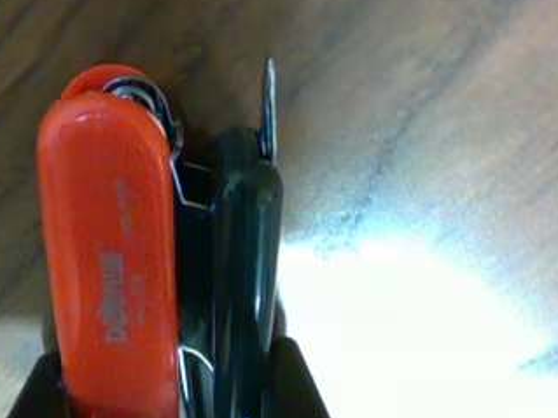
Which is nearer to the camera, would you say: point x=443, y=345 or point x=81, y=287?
Point x=81, y=287

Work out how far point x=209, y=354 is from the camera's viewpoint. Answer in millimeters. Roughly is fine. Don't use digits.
Seventy-nine millimetres

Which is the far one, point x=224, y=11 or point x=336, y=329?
Point x=336, y=329

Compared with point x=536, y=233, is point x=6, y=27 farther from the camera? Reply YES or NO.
NO

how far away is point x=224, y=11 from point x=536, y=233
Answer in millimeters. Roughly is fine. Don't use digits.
Sixty millimetres

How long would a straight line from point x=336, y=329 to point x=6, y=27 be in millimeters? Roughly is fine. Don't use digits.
Seventy millimetres

